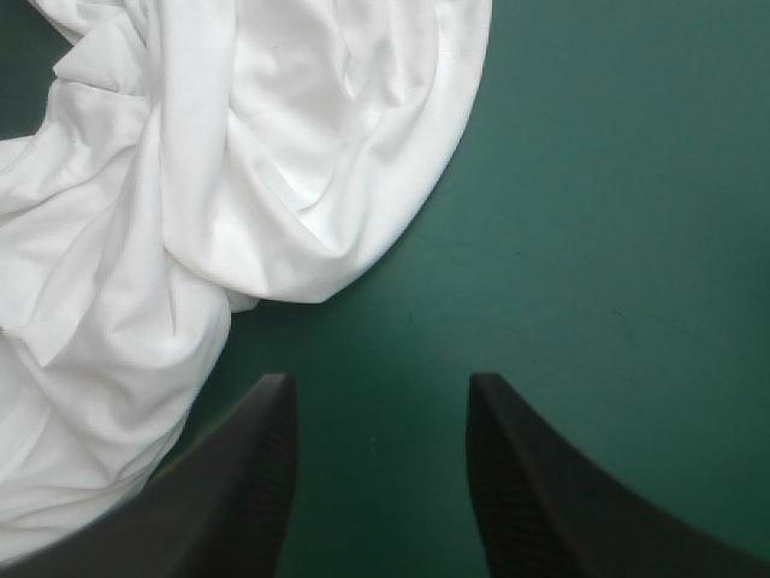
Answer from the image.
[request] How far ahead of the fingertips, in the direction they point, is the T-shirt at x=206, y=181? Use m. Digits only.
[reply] 0.191
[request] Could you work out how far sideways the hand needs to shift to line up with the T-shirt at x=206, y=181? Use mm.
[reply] 86 left
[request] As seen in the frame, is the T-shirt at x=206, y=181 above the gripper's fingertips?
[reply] yes
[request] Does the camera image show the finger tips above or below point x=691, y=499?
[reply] above
